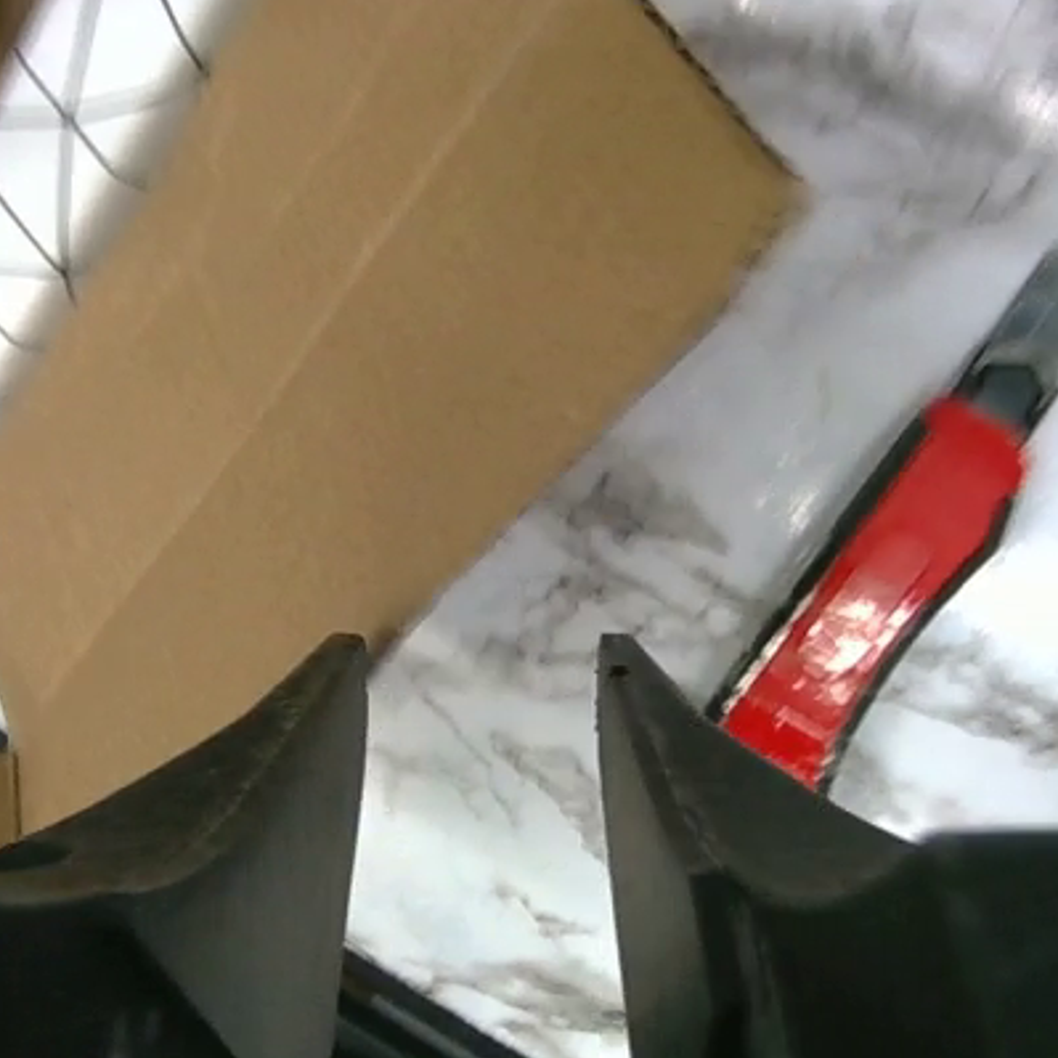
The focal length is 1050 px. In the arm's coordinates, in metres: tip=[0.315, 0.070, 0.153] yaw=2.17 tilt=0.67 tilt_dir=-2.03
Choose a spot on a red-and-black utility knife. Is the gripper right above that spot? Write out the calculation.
Red-and-black utility knife: pixel (926, 515)
Spot straight below the gripper: (692, 444)
Error right in the image ≈ 0.059 m
Error up in the image ≈ -0.009 m
Image right, in the arm's axes = (cos(yaw), sin(yaw)) = (cos(2.17), sin(2.17)) = (-0.564, 0.826)
Image up, in the arm's axes = (-sin(yaw), cos(yaw)) = (-0.826, -0.564)
Move = error right * image right + error up * image up = 0.059 * (-0.564, 0.826) + (-0.009) * (-0.826, -0.564) = (-0.026, 0.054) m
Goal = tip + move = (0.315, 0.070) + (-0.026, 0.054) = (0.289, 0.124) m
Distance to move = sqrt((-0.026)^2 + 0.054^2) = 0.060 m
Lined up (within 0.02 m)? 0.060 >= 0.02, so no
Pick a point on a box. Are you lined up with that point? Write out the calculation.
Box: pixel (478, 250)
Spot straight below the gripper: (692, 444)
Error right in the image ≈ -0.012 m
Error up in the image ≈ 0.055 m
Image right, in the arm's axes = (cos(yaw), sin(yaw)) = (cos(2.17), sin(2.17)) = (-0.564, 0.826)
Image up, in the arm's axes = (-sin(yaw), cos(yaw)) = (-0.826, -0.564)
Move = error right * image right + error up * image up = -0.012 * (-0.564, 0.826) + 0.055 * (-0.826, -0.564) = (-0.039, -0.041) m
Goal = tip + move = (0.315, 0.070) + (-0.039, -0.041) = (0.276, 0.029) m
Distance to move = sqrt((-0.039)^2 + (-0.041)^2) = 0.057 m
Lined up (within 0.02 m)? 0.057 >= 0.02, so no
